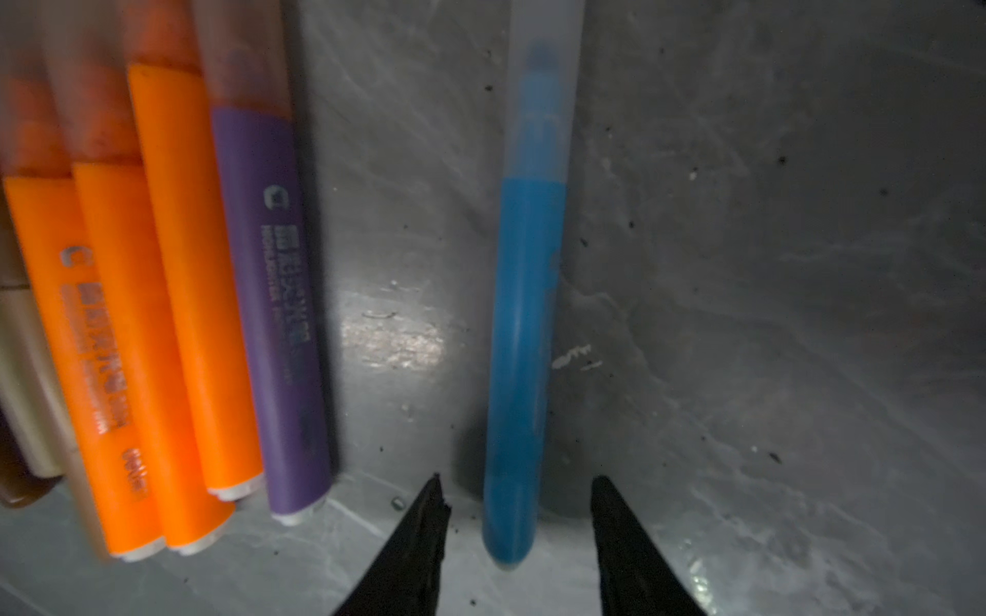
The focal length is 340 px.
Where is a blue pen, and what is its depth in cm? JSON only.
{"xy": [511, 465], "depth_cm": 8.7}
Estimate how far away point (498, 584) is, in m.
0.112
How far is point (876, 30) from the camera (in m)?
0.077
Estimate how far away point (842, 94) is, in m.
0.080
